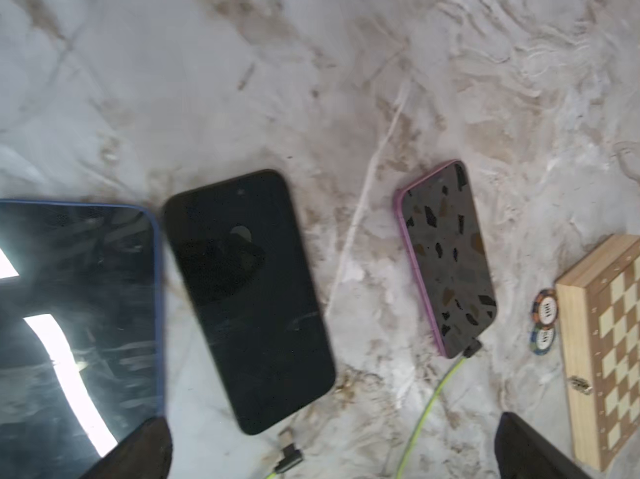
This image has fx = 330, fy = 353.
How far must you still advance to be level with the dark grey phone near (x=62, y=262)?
7.0cm
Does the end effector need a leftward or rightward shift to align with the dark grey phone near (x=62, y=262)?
Left
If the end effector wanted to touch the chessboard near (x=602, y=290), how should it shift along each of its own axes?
27.2cm right, 9.9cm down, 21.6cm forward
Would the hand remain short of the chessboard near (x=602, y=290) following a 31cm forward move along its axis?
No
